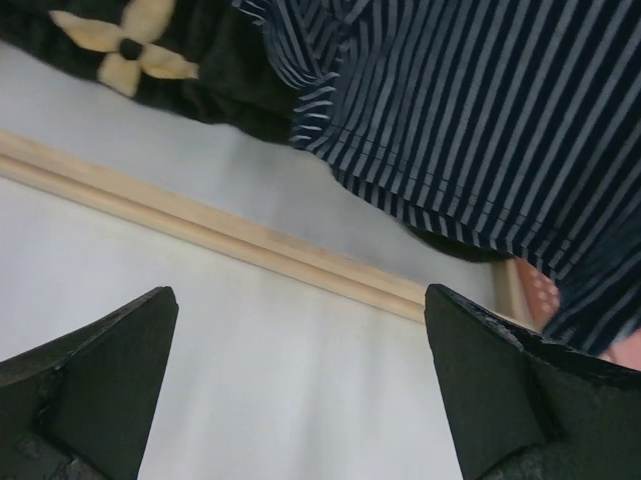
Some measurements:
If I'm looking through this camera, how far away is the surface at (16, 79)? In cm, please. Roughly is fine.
I'd estimate 38 centimetres.
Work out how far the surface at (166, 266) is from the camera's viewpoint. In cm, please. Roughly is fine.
I'd say 35 centimetres.
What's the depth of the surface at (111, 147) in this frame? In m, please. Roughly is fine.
0.39 metres or so.
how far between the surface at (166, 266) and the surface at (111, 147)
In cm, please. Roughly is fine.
My estimate is 13 centimetres.
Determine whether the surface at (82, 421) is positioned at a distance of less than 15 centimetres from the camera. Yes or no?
Yes
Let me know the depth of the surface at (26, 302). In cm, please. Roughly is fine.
I'd say 30 centimetres.
